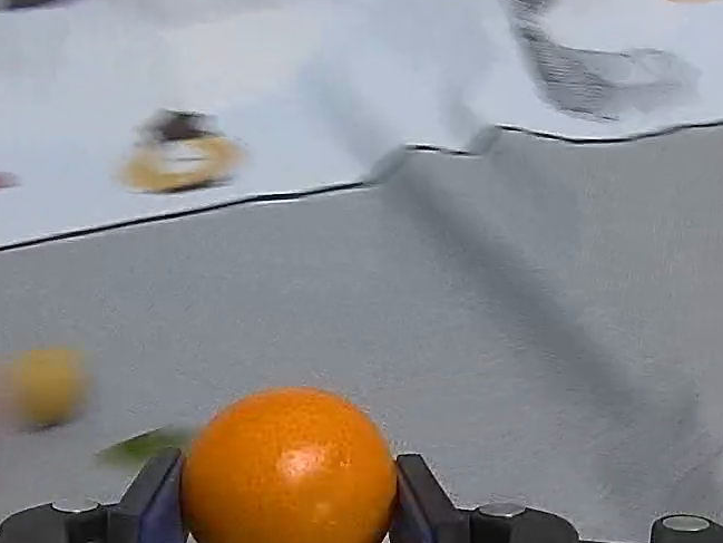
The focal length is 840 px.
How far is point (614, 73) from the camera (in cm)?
46.8
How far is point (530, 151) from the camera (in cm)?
38.8
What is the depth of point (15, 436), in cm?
29.6
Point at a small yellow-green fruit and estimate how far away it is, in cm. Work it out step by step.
Pixel: (48, 382)
Endpoints: (10, 392), (87, 381)
Size in pixels = √((87 - 10)² + (392 - 381)²) = 78 px
Physical size ≈ 2.9 cm
Distance from the camera = focal length · physical size / size in pixels = 840 · 2.9 / 78 = 31.2 cm
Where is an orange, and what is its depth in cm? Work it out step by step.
Pixel: (289, 483)
Endpoints: (182, 489), (394, 489)
Size in pixels = 394 - 182 = 212 px
Physical size ≈ 3.3 cm
Distance from the camera = focal length · physical size / size in pixels = 840 · 3.3 / 212 = 13.1 cm
